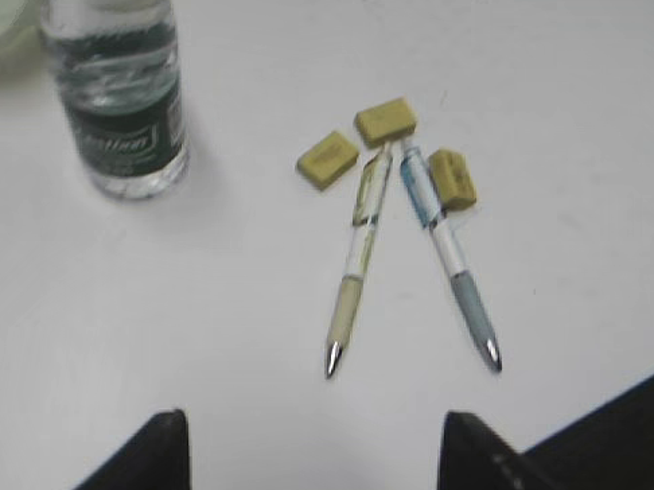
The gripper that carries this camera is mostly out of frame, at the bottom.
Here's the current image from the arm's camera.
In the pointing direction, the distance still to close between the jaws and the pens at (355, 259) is 9.6 inches.
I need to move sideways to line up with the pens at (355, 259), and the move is 1.1 inches to the right.
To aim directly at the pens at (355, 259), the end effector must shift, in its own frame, down.
